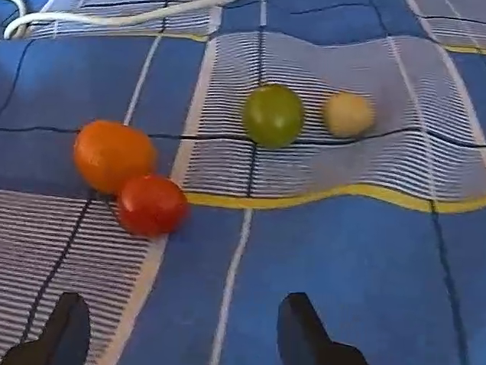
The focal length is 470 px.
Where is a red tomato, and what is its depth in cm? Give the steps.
Location: (152, 203)
Endpoints: (117, 205), (187, 205)
Apparent span = 187 - 117 = 70 px
Real span ≈ 3.1 cm
Distance = focal length × real span / apparent span = 470 × 3.1 / 70 = 20.8 cm
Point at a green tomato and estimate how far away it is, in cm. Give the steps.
Location: (270, 110)
Endpoints: (273, 84), (273, 147)
Apparent span = 147 - 84 = 63 px
Real span ≈ 3.3 cm
Distance = focal length × real span / apparent span = 470 × 3.3 / 63 = 24.6 cm
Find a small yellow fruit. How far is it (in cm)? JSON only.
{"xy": [347, 114], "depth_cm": 23.6}
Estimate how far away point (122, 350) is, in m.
0.169
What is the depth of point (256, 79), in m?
0.289
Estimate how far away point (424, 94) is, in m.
0.257
